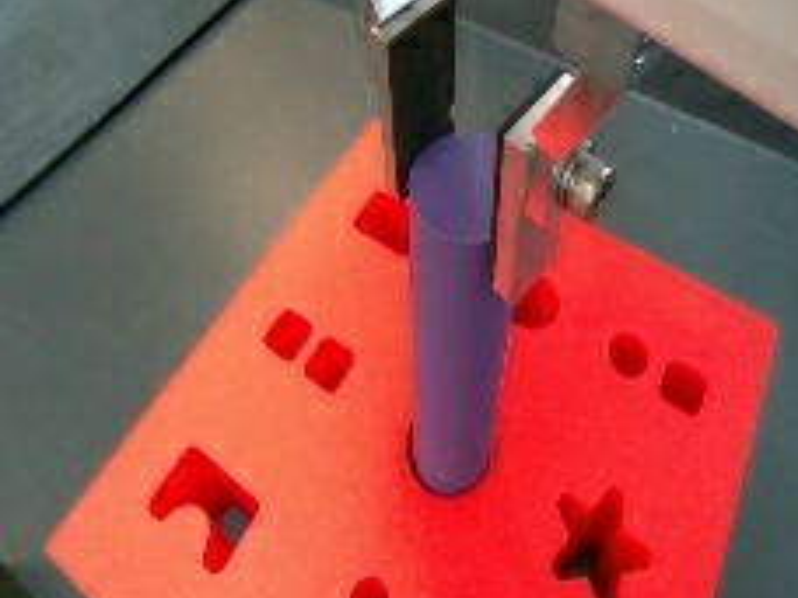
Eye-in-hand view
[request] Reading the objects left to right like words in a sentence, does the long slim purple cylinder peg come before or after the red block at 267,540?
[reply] After.
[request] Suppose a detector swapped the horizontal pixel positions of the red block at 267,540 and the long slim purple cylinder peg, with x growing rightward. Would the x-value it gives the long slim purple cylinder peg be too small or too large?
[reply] Too small.
